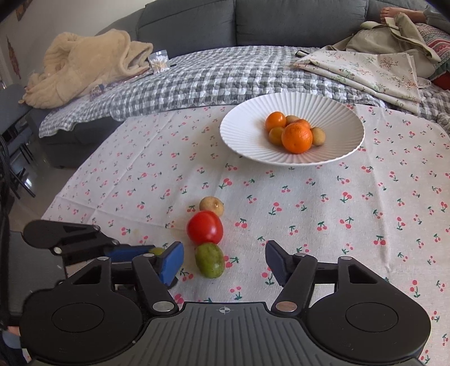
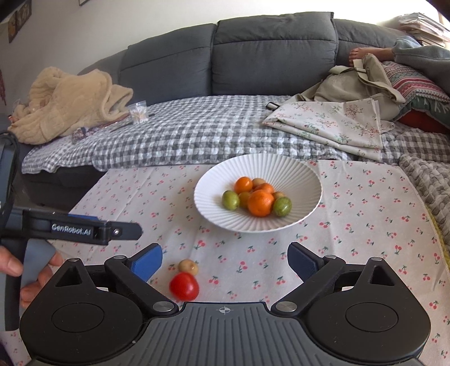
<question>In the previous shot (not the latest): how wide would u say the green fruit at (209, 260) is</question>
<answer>Maybe 26 millimetres.</answer>
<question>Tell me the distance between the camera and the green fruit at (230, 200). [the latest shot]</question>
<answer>Approximately 333 millimetres.</answer>
